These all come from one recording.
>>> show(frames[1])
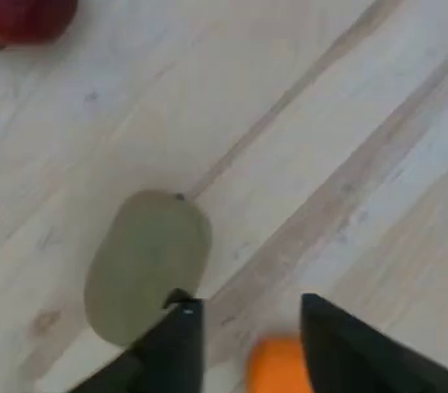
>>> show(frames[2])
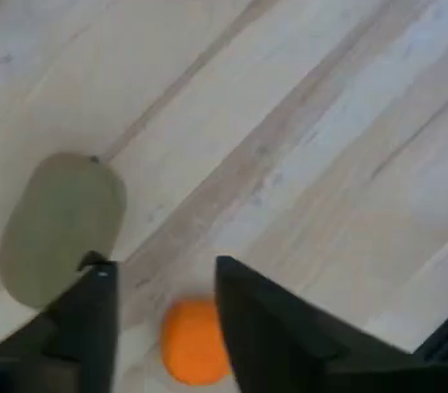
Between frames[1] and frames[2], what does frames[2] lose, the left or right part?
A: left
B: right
A
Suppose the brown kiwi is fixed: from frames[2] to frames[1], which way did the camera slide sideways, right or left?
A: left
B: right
A
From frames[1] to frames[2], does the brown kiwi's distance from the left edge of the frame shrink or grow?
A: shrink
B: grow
A
